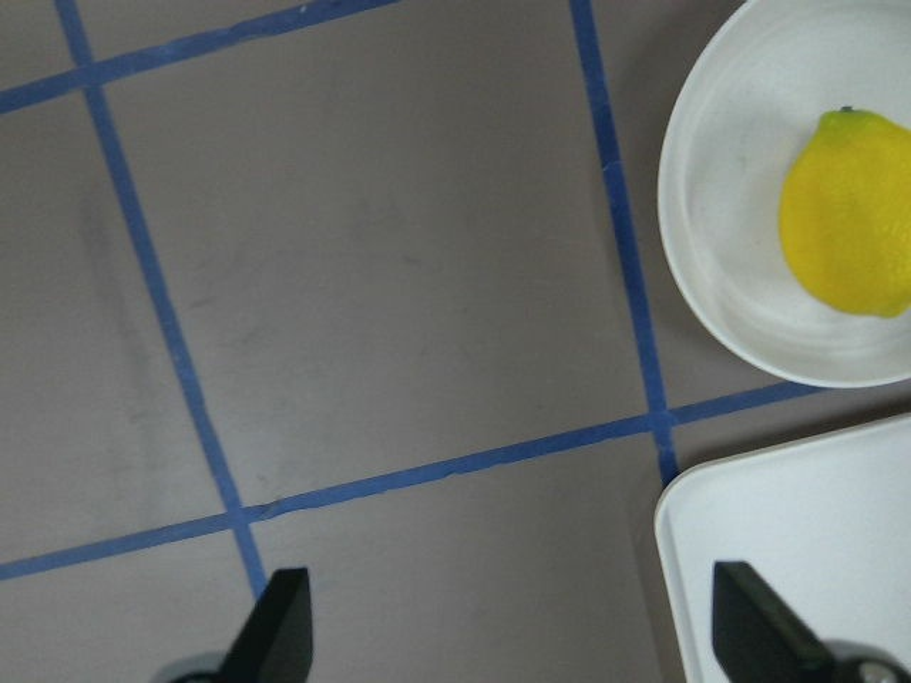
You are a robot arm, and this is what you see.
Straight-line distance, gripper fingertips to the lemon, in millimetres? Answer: 217 mm
